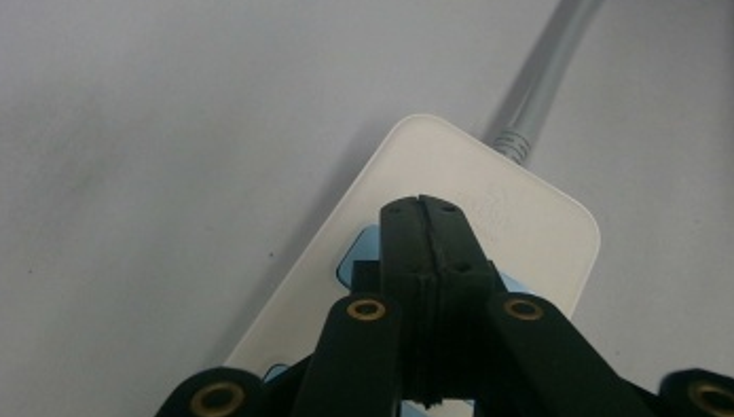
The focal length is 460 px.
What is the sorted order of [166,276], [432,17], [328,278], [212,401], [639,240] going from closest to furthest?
[212,401], [328,278], [166,276], [639,240], [432,17]

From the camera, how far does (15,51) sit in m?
0.164

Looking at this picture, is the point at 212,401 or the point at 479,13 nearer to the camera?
the point at 212,401

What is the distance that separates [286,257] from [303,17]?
0.097 m

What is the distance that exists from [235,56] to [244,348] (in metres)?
0.112

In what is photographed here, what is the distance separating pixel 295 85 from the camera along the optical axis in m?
0.172

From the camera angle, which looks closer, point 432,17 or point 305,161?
point 305,161

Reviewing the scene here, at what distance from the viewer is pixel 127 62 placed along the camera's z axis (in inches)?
6.60

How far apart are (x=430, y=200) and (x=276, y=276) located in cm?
7.0

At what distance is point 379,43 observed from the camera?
0.601 ft

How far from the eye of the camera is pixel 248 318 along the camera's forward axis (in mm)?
143

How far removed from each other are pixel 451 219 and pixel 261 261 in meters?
0.079

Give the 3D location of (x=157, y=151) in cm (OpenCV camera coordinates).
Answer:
(-7.2, -2.0, 15.8)

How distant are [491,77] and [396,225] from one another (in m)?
0.118

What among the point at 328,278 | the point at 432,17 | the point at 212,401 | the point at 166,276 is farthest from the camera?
the point at 432,17

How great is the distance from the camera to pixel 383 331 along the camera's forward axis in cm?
6.5

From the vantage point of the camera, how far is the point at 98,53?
0.168 m

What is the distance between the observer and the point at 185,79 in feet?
0.551

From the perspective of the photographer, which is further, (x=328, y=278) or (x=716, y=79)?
(x=716, y=79)

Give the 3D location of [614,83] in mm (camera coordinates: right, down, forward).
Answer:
(104, -52, 190)

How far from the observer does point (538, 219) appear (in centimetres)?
13.3

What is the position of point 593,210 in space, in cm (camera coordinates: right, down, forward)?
(8.4, 0.1, 16.9)

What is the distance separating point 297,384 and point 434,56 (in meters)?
0.152
